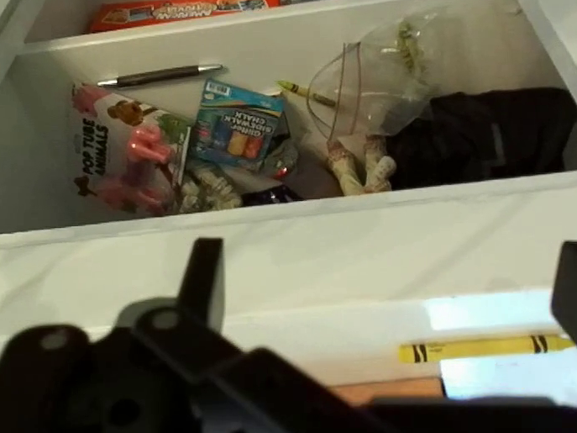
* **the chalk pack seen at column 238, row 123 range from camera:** 67cm
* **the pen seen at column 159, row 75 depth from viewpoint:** 65cm
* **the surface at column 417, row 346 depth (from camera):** 32cm
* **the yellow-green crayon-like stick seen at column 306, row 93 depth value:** 66cm
